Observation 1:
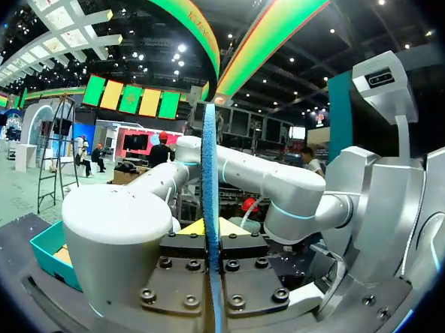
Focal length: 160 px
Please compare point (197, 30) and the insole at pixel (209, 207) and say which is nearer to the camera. The insole at pixel (209, 207).
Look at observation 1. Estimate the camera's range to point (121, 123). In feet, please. About 19.4 feet.
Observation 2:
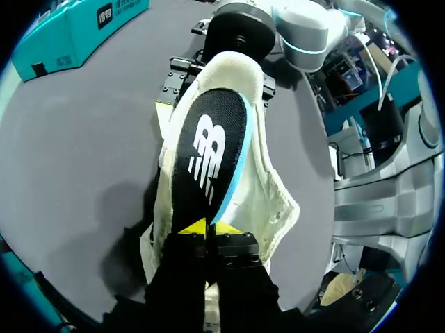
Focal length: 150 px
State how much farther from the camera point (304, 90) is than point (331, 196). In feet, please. About 0.2 feet.
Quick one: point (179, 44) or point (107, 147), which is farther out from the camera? Point (179, 44).
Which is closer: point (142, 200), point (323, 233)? Point (142, 200).
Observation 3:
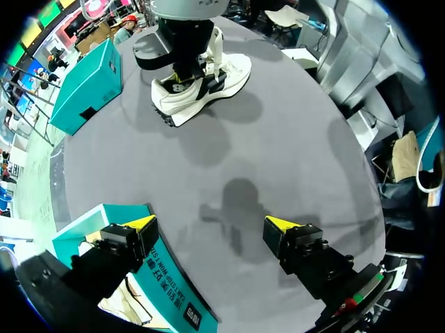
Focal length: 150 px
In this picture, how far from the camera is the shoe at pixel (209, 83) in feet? About 0.9 feet.
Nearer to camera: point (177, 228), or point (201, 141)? Point (177, 228).
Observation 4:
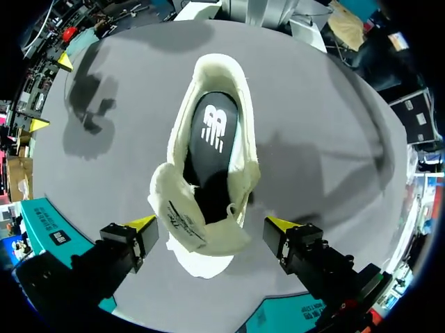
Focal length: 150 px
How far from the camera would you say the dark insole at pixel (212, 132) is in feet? About 0.6 feet.
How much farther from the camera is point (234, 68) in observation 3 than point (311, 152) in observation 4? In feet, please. 0.3 feet.
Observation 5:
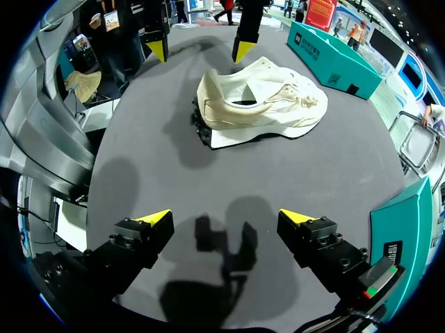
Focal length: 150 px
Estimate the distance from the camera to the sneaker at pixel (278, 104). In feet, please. About 0.6 feet.
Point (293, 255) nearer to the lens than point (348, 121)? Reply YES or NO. YES.
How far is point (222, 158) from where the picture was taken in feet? About 0.8 feet.
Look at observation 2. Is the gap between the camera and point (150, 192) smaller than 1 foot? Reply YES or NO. YES.
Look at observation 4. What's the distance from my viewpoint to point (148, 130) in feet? About 0.7 feet.
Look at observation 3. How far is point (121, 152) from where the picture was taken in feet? About 1.1 feet.
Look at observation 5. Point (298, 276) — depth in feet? About 0.5 feet.
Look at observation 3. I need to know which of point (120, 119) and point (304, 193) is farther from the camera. Point (120, 119).
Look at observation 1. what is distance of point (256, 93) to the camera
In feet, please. About 22.9 feet.
